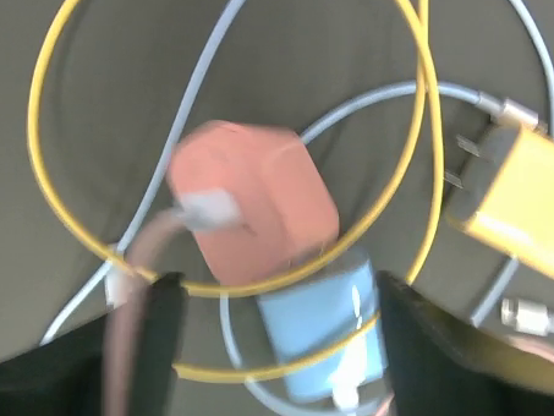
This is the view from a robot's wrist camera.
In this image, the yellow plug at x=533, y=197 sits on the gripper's right.
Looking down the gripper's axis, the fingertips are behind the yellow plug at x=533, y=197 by 3 cm.
